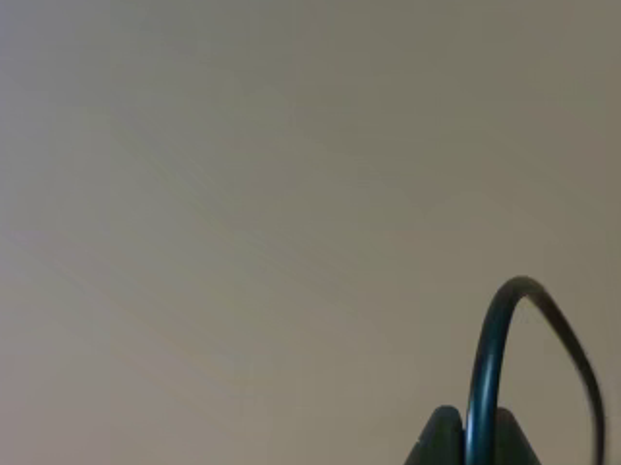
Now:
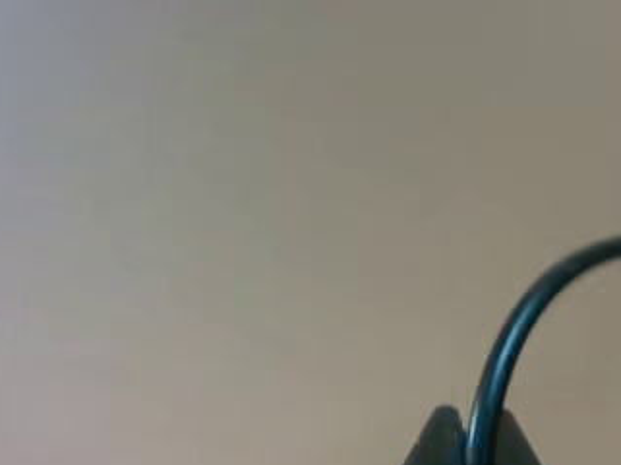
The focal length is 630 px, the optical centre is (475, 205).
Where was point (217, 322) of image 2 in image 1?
[234, 245]
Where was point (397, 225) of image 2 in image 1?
[421, 140]
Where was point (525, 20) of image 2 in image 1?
out of view
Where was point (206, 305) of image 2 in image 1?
[222, 227]
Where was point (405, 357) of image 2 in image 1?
[425, 278]
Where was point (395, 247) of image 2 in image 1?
[418, 163]
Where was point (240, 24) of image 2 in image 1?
out of view
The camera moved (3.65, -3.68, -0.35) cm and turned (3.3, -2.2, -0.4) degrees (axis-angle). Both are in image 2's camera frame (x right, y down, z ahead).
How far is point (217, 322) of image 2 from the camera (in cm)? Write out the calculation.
Same point in image 1: (234, 245)
Lens distortion: small
Corrected for the turn = (234, 245) rotated by (-3.3, 2.2, 0.4) degrees = (260, 279)
Parallax in x = 260 - 217 = 43 px
Pixels from centre = 260 - 475 = -215 px
Depth = (focal length · move right - pixels from centre · move ahead) / parallax = (630 · 3.65 - (-215) · (-0.35)) / 43 = (2299.5 - 75.25) / 43 = 2224.25 / 43 = 51.7 cm
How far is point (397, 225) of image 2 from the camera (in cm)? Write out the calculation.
Same point in image 1: (421, 140)
Lens distortion: small
Corrected for the turn = (421, 140) rotated by (-3.3, 2.2, 0.4) degrees = (446, 176)
Parallax in x = 446 - 397 = 49 px
Pixels from centre = 446 - 475 = -29 px
Depth = (focal length · move right - pixels from centre · move ahead) / parallax = (630 · 3.65 - (-29) · (-0.35)) / 49 = (2299.5 - 10.15) / 49 = 2289.35 / 49 = 46.7 cm
